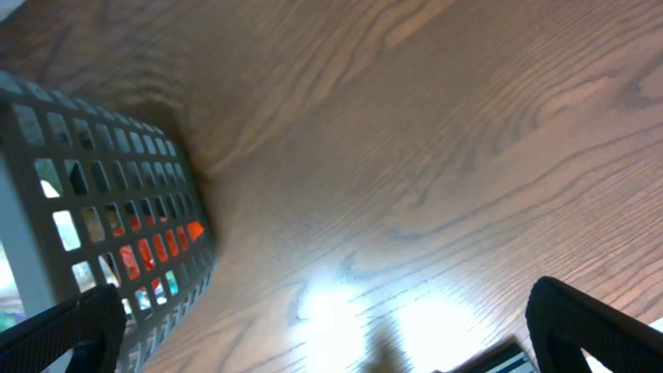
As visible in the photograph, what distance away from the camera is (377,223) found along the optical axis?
1.397 feet

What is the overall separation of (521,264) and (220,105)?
1.410ft

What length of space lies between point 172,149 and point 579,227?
49.8 cm

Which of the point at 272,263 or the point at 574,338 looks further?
the point at 272,263

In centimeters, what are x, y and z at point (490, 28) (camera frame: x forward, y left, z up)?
(39.3, -19.1, 18.5)

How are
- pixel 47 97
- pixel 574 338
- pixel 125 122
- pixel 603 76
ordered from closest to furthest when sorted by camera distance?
pixel 574 338 < pixel 47 97 < pixel 125 122 < pixel 603 76

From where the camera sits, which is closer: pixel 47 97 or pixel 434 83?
pixel 47 97

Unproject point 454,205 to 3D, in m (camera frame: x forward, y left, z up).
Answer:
(0.413, -0.155, -0.026)

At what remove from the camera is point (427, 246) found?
0.421m

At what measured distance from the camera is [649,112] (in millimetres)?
381

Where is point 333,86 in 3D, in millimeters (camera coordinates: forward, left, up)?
(420, -6, 123)

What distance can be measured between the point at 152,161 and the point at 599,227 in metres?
0.512

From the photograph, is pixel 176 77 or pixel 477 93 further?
pixel 176 77

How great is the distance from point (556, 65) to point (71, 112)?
1.595ft

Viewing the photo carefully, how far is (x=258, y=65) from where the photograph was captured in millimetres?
429

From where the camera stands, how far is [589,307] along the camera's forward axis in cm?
6.7

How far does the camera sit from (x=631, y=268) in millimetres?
396

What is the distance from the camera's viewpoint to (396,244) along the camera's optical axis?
425 mm

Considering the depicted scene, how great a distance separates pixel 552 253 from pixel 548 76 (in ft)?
0.693

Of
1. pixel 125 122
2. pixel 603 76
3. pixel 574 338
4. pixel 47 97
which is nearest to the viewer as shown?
pixel 574 338

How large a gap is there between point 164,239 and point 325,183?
0.197 meters

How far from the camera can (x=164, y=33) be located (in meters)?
0.440

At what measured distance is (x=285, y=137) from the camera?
16.98 inches
